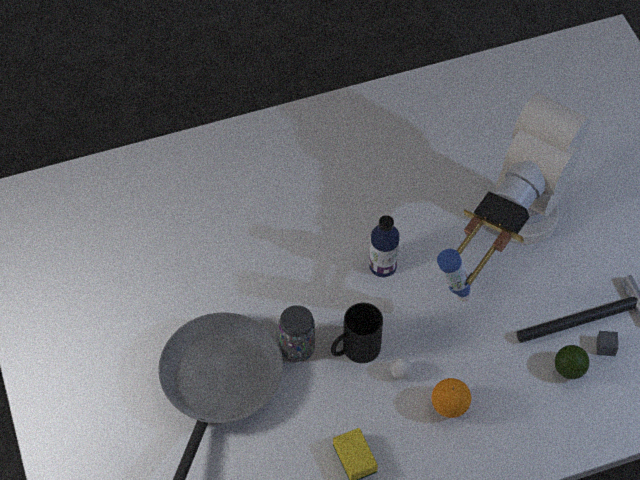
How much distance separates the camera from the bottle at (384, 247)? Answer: 2.54 meters
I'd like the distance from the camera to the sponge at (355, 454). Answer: 2.39 meters
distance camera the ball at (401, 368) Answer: 2.48 meters
